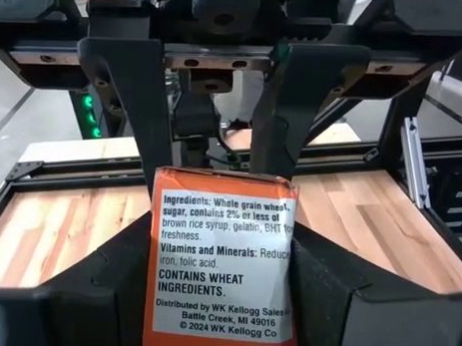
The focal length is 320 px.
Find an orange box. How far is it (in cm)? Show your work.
Location: (219, 294)
Edges: (150, 256), (289, 258)
Size in the image = sqrt((289 - 150)^2 + (258 - 256)^2) = 139 px
True size ≈ 3.5 cm
Depth = focal length * true size / size in the image = 320 * 3.5 / 139 = 8.1 cm
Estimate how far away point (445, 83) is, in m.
2.945
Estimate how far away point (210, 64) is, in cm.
13.5
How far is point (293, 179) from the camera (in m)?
0.616
